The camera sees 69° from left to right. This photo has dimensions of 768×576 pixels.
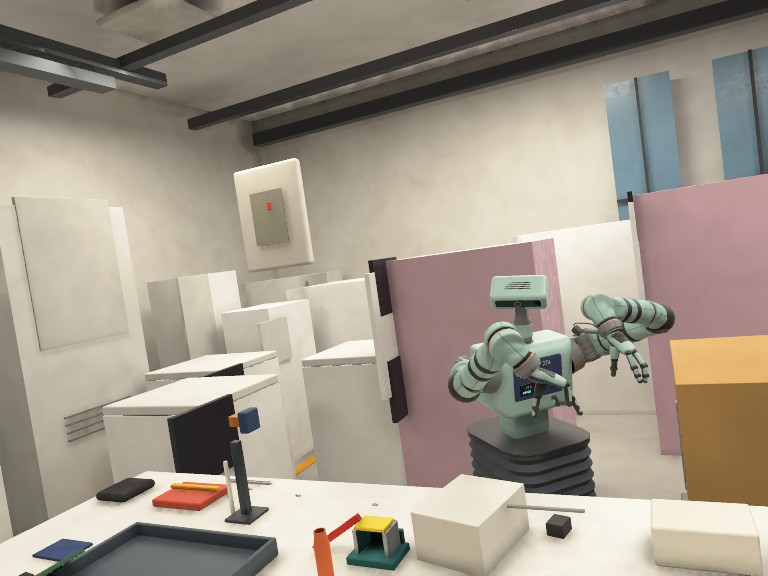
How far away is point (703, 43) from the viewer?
520.7 cm

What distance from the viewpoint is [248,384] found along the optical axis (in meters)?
3.037

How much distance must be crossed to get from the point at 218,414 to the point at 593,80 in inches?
192.89

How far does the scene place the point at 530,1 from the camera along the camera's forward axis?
490.7cm

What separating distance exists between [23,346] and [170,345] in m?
1.641

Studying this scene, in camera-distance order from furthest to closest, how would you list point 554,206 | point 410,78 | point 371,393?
point 410,78 > point 554,206 > point 371,393

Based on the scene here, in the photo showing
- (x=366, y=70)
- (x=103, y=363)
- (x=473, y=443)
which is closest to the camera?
(x=473, y=443)

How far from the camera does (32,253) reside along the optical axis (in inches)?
136.59

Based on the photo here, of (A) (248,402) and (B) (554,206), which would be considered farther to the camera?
(B) (554,206)

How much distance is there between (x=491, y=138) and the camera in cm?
613.5

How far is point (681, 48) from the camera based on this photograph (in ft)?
17.343

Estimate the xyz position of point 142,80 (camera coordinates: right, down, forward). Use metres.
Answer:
(-1.903, -1.635, 4.445)

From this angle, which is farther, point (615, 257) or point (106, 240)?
point (615, 257)

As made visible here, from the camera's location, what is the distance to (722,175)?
5256mm

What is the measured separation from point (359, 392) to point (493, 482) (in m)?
2.171

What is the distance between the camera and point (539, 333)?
1.989 metres

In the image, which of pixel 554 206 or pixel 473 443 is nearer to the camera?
pixel 473 443

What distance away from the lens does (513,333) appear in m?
1.230

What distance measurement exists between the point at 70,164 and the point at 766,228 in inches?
213.84

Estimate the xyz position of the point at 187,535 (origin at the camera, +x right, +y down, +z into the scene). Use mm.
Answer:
(-512, 645, 1470)

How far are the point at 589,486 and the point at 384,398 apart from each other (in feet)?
4.607

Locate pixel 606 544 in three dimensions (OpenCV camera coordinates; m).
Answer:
(0.476, 0.549, 1.207)

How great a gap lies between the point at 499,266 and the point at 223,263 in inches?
177.55
